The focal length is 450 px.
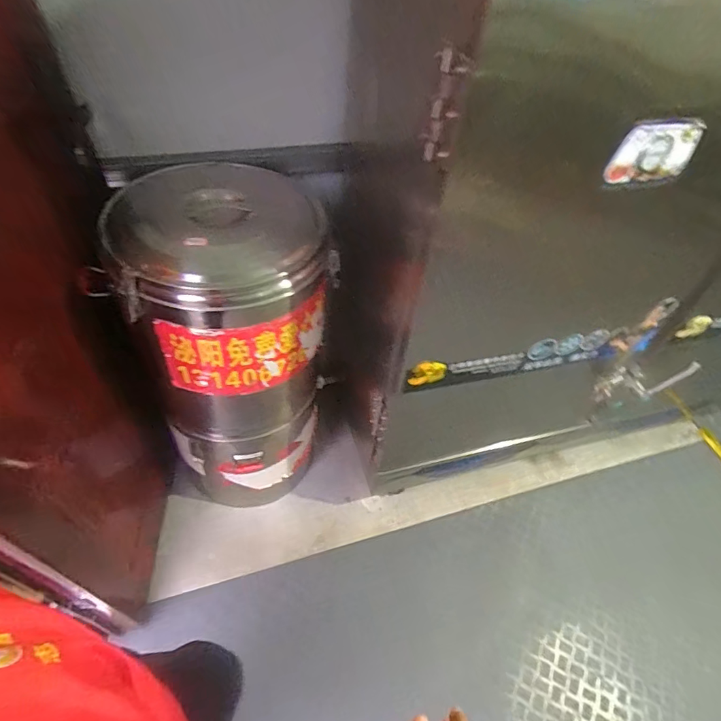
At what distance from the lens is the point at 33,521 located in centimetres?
100.2

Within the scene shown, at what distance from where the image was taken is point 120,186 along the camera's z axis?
0.951 m

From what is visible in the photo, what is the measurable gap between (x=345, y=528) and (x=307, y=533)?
0.377 feet

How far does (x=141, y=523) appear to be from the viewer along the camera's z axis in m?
1.158

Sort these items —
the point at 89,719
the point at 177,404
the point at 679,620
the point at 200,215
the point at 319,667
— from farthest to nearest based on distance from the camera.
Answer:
the point at 679,620, the point at 319,667, the point at 177,404, the point at 200,215, the point at 89,719

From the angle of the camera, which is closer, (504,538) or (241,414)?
(241,414)

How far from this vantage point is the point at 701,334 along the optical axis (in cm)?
111.6

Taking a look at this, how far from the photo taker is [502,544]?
1.378 m

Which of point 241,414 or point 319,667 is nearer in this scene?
point 241,414

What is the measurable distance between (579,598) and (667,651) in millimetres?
249

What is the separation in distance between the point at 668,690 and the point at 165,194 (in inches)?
68.67

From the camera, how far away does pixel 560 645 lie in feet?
3.998

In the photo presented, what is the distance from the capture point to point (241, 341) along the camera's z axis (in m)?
0.813

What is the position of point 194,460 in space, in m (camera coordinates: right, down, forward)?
(-0.424, 0.255, 1.141)

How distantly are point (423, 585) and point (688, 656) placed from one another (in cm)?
74.8

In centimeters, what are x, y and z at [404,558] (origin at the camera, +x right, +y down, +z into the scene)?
(13.1, 59.2, 133.7)

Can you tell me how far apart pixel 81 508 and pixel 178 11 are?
1024mm

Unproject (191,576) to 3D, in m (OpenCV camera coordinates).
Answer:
(-0.473, 0.604, 1.248)

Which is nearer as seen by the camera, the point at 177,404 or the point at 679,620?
the point at 177,404

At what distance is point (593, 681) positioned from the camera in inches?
45.91

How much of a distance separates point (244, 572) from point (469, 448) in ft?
2.433

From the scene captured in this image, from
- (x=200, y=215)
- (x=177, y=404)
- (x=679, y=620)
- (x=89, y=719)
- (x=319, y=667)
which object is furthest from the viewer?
(x=679, y=620)

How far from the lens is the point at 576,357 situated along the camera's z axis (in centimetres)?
102.4
